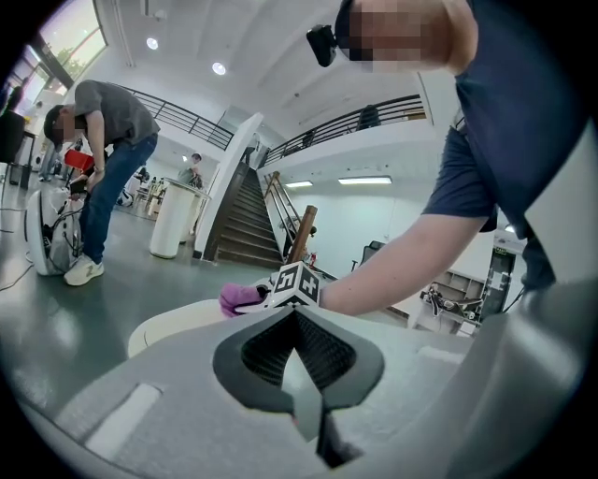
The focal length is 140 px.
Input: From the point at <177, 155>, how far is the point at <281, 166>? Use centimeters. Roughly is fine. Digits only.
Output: 445
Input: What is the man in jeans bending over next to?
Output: A white machine on the floor.
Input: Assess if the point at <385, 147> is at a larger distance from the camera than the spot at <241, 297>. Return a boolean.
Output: true
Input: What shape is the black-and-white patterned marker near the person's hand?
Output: A cube.
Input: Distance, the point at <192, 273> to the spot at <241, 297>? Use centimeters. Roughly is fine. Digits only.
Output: 121
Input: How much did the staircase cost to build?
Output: Can't tell from the photo.
